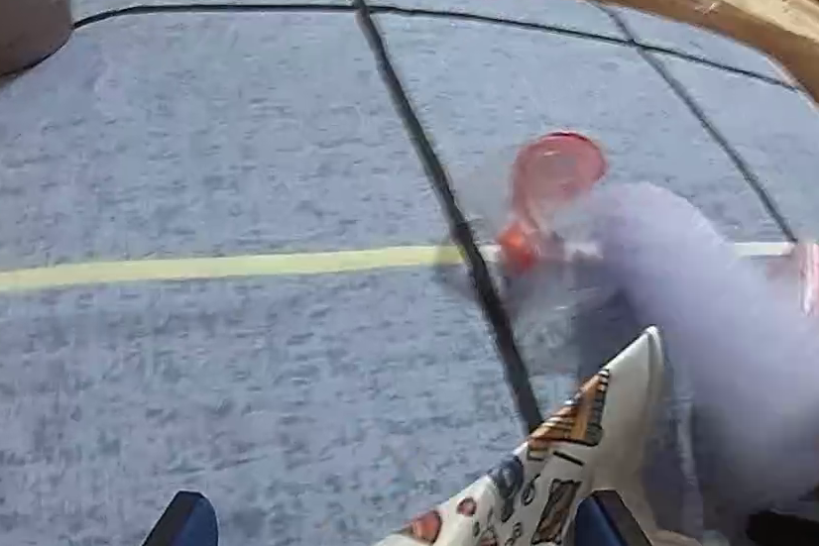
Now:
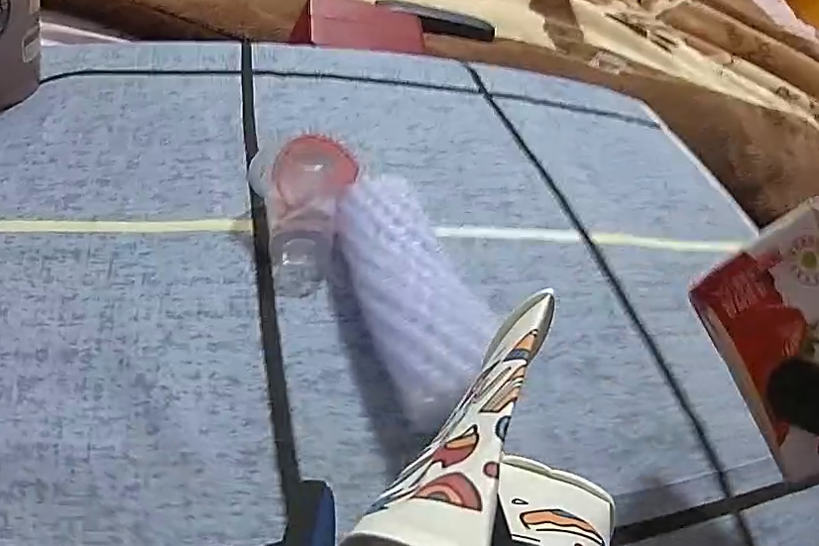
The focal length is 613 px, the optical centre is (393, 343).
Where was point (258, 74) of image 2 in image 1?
[376, 11]
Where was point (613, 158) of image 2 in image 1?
[779, 135]
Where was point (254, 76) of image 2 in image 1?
[372, 14]
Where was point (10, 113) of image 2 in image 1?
[38, 73]
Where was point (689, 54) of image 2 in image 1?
out of view
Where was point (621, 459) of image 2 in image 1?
out of view
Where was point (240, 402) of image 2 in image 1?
out of view
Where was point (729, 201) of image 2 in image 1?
out of view
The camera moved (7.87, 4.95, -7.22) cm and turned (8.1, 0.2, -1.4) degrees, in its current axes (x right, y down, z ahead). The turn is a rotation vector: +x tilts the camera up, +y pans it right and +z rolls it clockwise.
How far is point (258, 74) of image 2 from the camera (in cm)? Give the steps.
Same point in image 1: (376, 11)
Lens distortion: too large to triangulate
Depth by eye ~ 34.8 cm
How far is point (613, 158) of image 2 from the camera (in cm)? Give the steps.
Same point in image 1: (779, 135)
Lens distortion: too large to triangulate
Depth by eye ~ 37.4 cm
